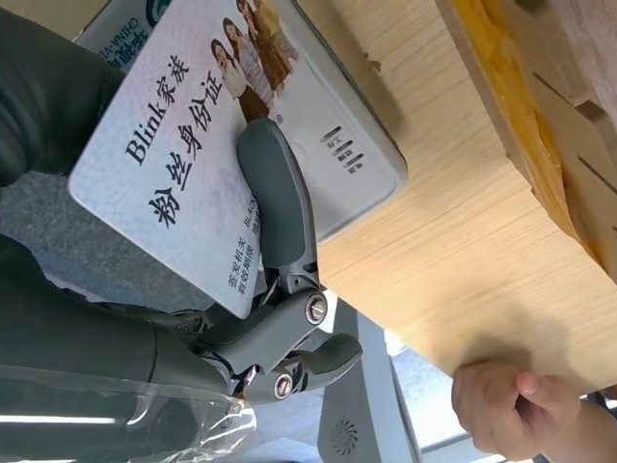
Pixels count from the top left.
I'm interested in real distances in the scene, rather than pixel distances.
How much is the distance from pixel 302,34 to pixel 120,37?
Around 6.0 cm.
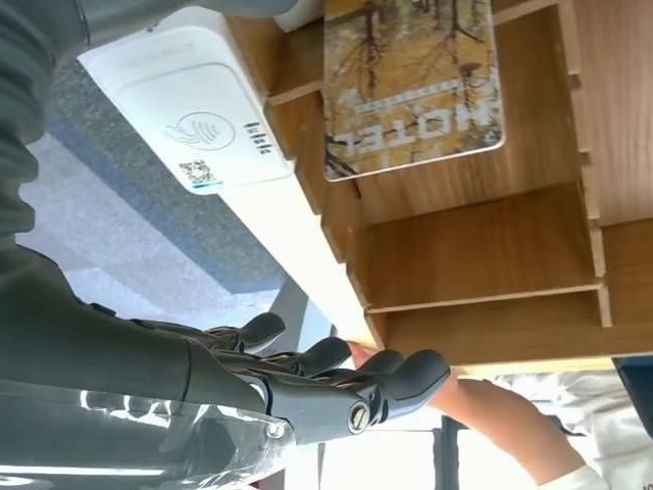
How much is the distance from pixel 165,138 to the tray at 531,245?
Around 20.1 cm.
